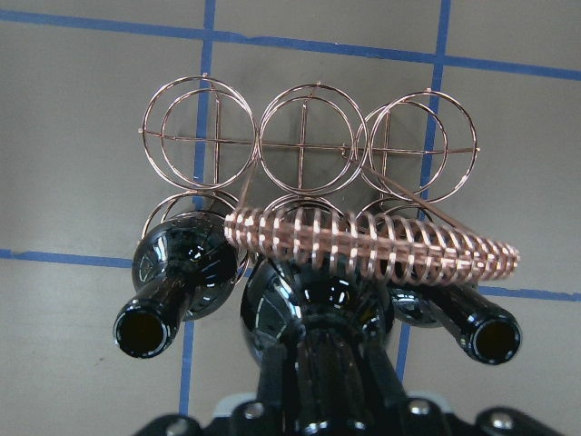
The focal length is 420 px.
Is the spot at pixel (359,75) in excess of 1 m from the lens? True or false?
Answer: False.
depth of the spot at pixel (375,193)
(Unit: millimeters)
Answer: 443 mm.
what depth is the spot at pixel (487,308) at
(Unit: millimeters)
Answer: 206 mm.
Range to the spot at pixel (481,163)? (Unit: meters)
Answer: 0.447 m.
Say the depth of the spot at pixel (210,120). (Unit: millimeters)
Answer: 428 mm.
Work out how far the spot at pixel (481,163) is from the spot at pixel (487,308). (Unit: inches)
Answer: 11.1 in.
